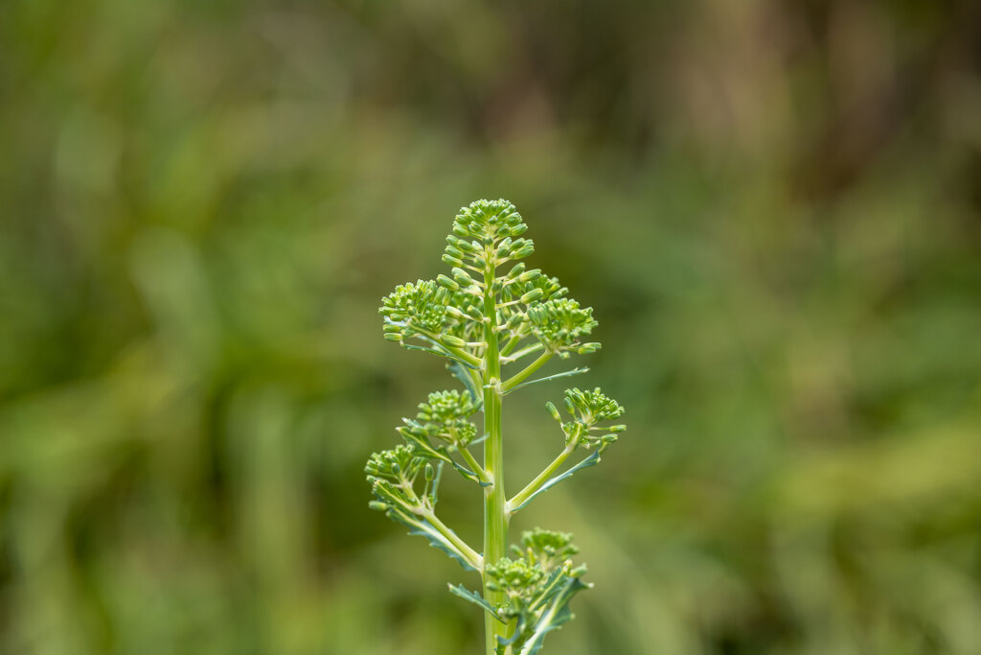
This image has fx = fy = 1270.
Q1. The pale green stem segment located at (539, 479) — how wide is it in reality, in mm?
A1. 2 mm

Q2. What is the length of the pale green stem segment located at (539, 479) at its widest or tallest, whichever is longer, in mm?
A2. 21 mm

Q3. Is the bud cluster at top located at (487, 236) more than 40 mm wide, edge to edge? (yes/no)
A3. No

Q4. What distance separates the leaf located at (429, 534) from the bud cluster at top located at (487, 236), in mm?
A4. 70 mm

